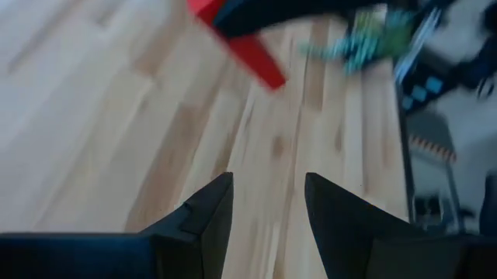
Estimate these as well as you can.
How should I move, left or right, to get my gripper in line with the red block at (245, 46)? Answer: For the red block at (245, 46), it's left.
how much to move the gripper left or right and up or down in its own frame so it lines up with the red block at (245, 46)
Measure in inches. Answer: Move 0.5 in to the left and 2.3 in up.
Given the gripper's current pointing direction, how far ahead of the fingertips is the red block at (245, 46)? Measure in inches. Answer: About 1.1 in.
